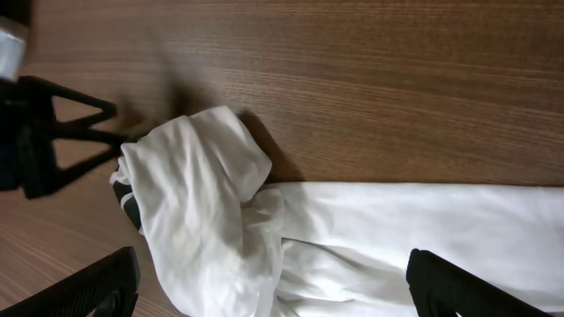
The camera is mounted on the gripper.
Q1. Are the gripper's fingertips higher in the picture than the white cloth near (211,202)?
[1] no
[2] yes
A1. 1

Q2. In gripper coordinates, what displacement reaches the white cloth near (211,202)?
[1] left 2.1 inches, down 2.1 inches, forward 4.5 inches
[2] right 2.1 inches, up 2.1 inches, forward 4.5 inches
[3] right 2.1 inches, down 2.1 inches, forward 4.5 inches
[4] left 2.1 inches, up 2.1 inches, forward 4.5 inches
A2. 1

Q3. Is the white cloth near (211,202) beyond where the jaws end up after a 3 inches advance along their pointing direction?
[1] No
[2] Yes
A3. 2

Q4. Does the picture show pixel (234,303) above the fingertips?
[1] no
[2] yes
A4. 1

